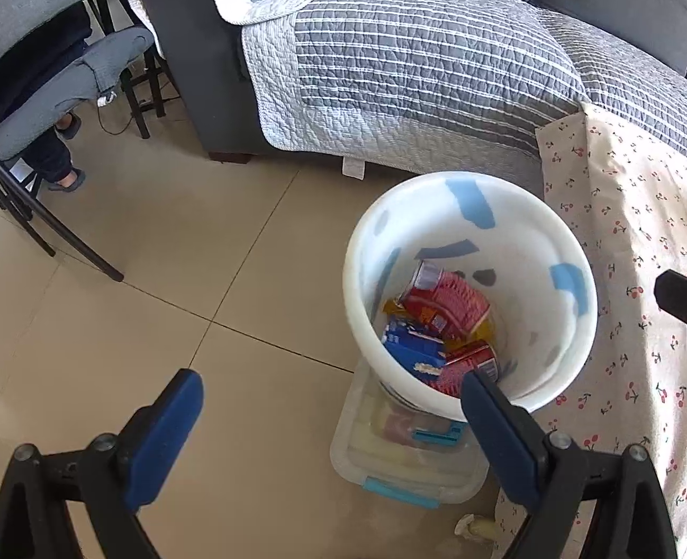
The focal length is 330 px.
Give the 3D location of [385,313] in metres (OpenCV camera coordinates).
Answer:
(0.045, 0.037, 0.348)

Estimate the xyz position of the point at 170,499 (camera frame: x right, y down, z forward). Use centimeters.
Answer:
(-27.8, 35.9, 38.4)

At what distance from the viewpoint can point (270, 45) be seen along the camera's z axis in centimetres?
41.7

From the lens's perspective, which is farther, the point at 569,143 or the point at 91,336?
the point at 91,336

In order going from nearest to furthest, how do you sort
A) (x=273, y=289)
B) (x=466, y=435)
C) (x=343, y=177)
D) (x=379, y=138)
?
(x=466, y=435), (x=379, y=138), (x=273, y=289), (x=343, y=177)

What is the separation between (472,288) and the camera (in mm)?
316

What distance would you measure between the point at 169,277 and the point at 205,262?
8.6 cm

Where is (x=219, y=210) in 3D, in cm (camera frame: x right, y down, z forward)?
(-27.3, -15.3, 67.6)

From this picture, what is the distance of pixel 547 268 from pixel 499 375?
12.1cm

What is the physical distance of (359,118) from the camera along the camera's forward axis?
19.61 inches

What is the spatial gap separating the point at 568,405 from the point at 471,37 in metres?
0.46

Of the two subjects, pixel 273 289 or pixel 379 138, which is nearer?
pixel 379 138

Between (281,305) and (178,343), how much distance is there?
20.4 cm

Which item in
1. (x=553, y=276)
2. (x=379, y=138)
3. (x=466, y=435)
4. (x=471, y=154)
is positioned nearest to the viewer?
(x=553, y=276)

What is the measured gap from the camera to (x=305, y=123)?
1.770ft

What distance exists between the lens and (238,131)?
25.10 inches

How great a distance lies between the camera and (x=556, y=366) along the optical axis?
18.9 centimetres

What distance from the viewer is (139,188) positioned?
0.76 m

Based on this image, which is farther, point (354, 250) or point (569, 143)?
point (569, 143)

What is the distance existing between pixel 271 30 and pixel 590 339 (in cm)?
56.4

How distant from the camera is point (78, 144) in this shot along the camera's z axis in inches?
39.87

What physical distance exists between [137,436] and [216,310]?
1.702 ft

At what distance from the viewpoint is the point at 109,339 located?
1.745 ft
